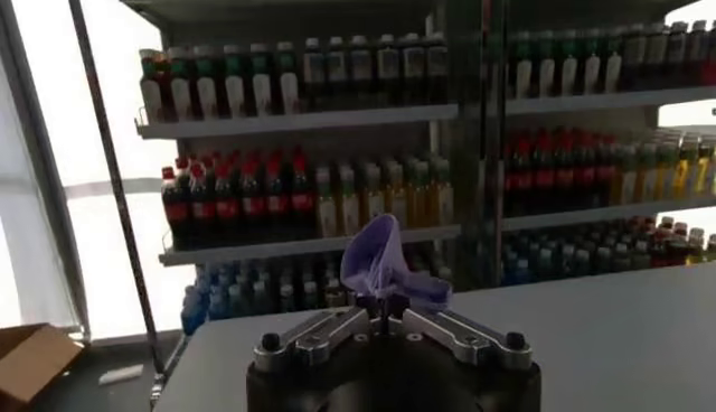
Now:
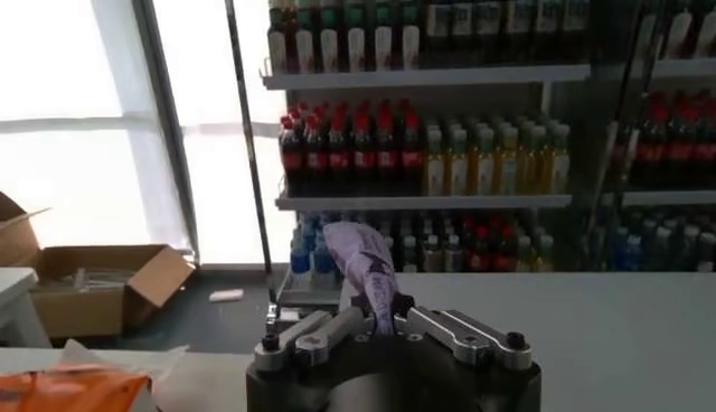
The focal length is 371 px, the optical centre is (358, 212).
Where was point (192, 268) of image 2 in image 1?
[81, 347]
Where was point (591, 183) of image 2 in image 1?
[473, 211]
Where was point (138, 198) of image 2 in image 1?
[8, 272]
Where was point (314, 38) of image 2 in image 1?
[191, 86]
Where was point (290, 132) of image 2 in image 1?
[172, 182]
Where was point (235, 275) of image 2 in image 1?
[134, 350]
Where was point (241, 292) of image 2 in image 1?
[140, 369]
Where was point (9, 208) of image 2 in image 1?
out of view
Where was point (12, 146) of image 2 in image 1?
out of view
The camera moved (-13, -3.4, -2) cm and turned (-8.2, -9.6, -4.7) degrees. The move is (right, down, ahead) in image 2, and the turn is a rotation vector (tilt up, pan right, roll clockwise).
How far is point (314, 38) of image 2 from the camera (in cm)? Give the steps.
In image 1: (191, 86)
Lens distortion: small
With the camera's turn undone = (191, 86) rotated by (8.2, 9.6, 4.7) degrees = (266, 22)
Shift in x = 266 − 314 = -48 px
Pixels from centre = 266 − 358 = -92 px
Depth = (focal length × move right − pixels from centre × move ahead) ÷ shift = (371 × (-13) − (-92) × (-2)) ÷ (-48) = (-4823 − 184) ÷ (-48) = -5007 ÷ (-48) = 104.3 cm
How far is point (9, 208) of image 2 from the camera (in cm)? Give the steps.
In image 1: out of view, so can't triangulate
Depth by eye ≈ 185.4 cm
